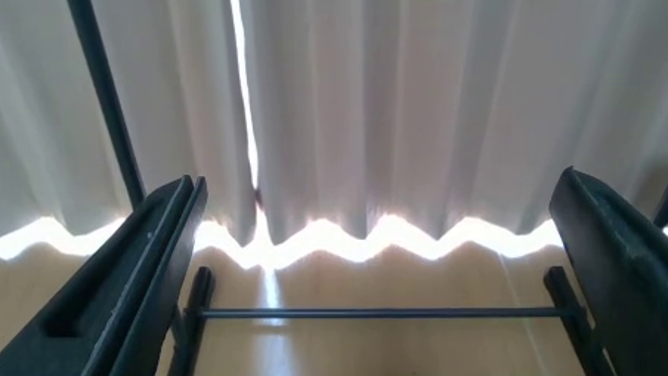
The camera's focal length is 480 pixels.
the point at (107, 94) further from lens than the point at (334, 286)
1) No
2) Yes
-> 1
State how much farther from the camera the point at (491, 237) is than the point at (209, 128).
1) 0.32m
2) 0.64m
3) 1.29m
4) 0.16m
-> 4
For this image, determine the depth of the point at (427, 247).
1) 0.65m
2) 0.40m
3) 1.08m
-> 3
